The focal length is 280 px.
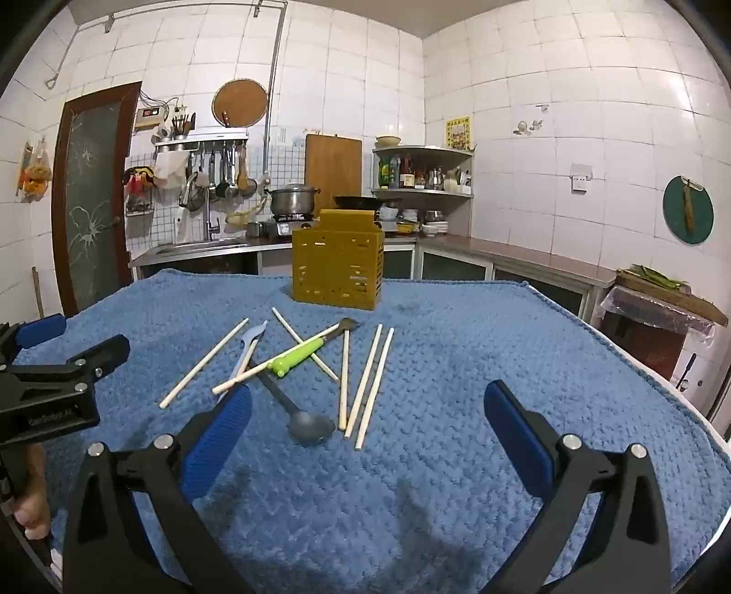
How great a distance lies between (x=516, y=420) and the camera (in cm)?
7.6

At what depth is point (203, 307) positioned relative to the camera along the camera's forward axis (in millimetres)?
443

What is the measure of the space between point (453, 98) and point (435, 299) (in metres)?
2.090

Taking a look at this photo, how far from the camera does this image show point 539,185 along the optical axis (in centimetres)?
138.8

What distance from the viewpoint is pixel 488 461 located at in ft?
0.574

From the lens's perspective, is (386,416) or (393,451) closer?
(393,451)

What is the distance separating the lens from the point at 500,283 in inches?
26.15

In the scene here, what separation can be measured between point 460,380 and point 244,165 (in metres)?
1.704

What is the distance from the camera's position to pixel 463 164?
1.832 m

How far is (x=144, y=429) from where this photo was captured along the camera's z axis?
169 millimetres

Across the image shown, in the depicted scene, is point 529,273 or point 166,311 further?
point 529,273

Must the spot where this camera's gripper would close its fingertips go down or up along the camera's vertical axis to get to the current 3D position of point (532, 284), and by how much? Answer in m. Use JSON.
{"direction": "up", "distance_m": 0.105}

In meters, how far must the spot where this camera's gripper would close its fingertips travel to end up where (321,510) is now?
0.100

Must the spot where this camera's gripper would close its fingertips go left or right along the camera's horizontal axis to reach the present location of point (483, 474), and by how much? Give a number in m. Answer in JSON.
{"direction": "right", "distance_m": 0.084}

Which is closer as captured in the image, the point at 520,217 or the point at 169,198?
the point at 169,198

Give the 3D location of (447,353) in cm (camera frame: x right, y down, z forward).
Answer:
(10.2, 6.7, 33.9)

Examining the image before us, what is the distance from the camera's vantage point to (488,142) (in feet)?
5.327

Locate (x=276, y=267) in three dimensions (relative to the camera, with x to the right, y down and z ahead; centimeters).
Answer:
(-42.6, -15.5, 128.0)

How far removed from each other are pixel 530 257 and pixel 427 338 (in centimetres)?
105.0

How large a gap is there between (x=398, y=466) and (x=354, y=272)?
33.4 cm

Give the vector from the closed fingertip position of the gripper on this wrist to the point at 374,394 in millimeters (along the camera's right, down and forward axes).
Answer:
(7, 52, 125)

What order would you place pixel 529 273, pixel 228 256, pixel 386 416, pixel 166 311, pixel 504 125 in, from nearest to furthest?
1. pixel 386 416
2. pixel 166 311
3. pixel 529 273
4. pixel 228 256
5. pixel 504 125

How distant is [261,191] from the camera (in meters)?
1.581

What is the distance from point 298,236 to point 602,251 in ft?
5.131

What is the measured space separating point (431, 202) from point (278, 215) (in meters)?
1.283

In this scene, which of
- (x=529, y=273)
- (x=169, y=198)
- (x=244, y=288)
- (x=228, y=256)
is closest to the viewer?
(x=244, y=288)

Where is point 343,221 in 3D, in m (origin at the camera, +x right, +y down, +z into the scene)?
(-0.042, -0.149, 0.517)
